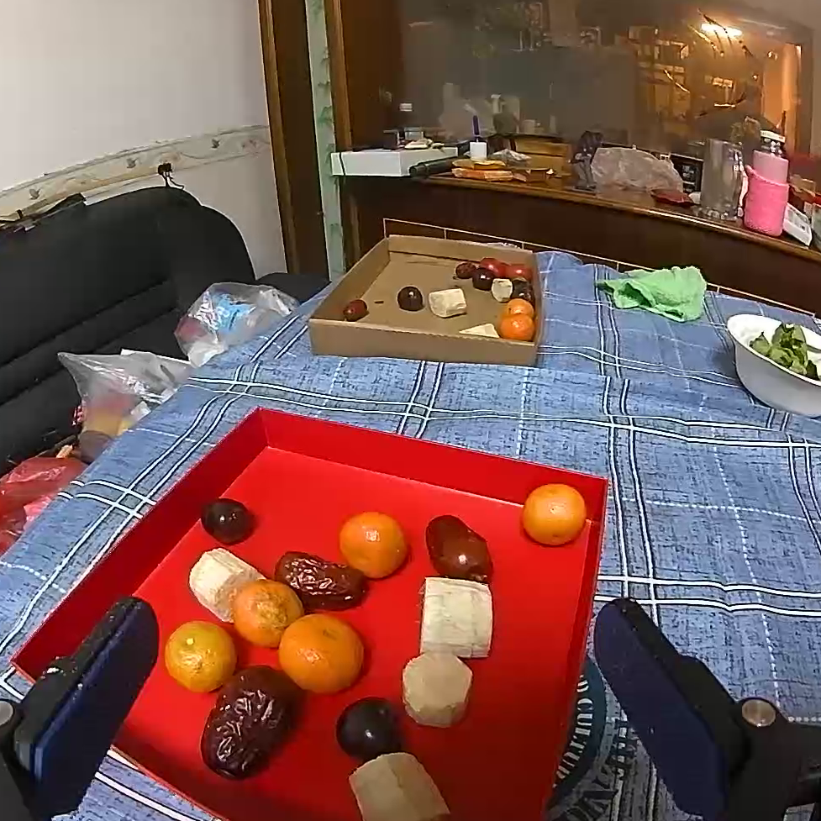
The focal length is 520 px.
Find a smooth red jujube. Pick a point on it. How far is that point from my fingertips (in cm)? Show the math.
Where the fingertips would meet: pixel (376, 584), depth ~ 13.1 cm
Smooth red jujube: pixel (459, 548), depth ~ 25.0 cm
Ahead = object depth - fingertip depth = 25.0 - 13.1 = 11.9 cm
Right of the fingertips ~ 4.0 cm
Down from the fingertips ~ 1.4 cm
Straight-line distance = sqrt(ahead**2 + right**2 + down**2) = sqrt(11.9**2 + 4.0**2 + 1.4**2) = 12.6 cm
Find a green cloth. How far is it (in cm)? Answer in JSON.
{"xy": [655, 288], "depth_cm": 55.3}
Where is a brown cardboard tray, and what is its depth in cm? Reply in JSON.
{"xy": [344, 332], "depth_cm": 44.3}
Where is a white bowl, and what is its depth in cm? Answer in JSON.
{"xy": [778, 379], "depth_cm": 35.1}
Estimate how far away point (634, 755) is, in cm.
17.5
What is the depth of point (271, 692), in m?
0.190
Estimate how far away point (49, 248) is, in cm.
91.8
